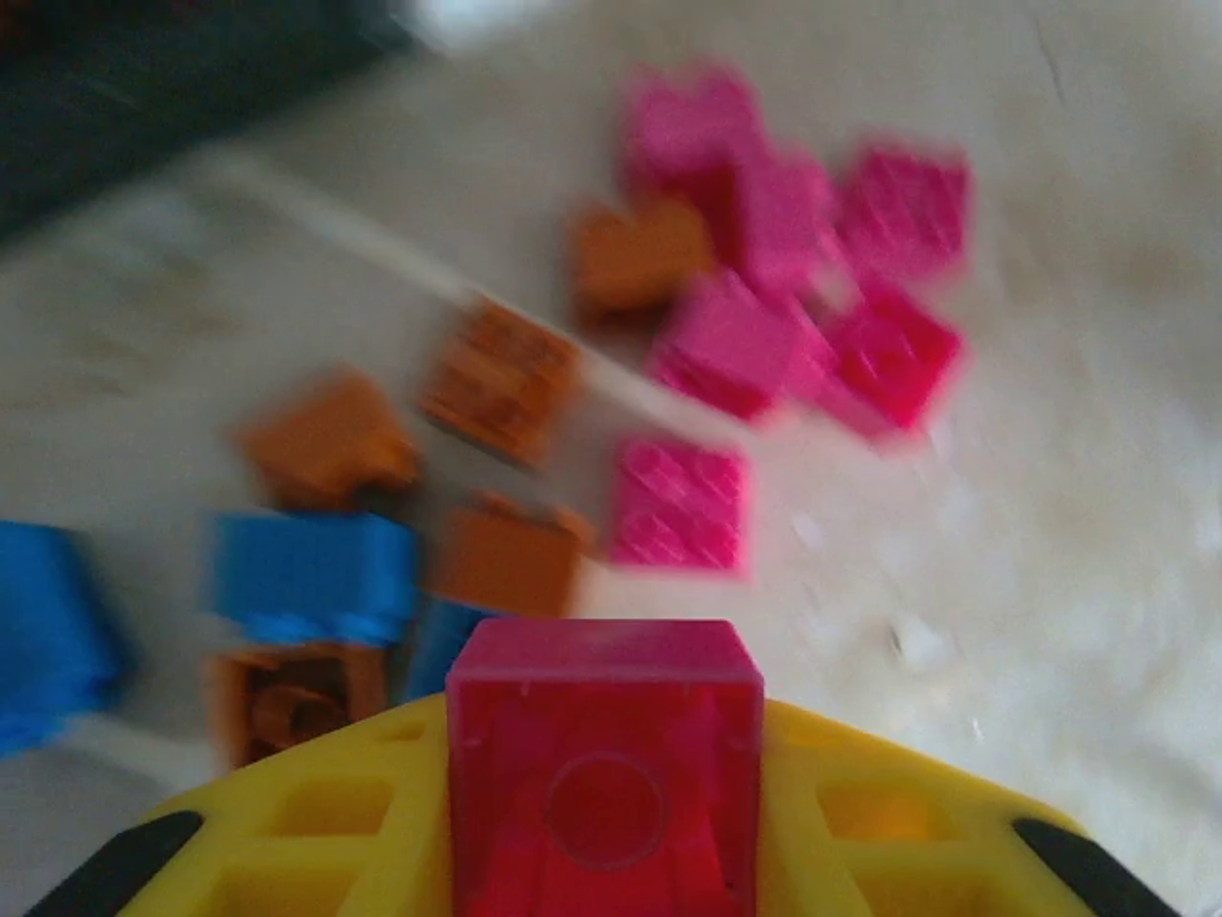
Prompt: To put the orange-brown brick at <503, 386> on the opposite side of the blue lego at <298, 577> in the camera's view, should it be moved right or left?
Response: Left

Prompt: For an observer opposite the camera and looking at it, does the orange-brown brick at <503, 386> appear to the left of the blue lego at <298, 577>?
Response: Yes

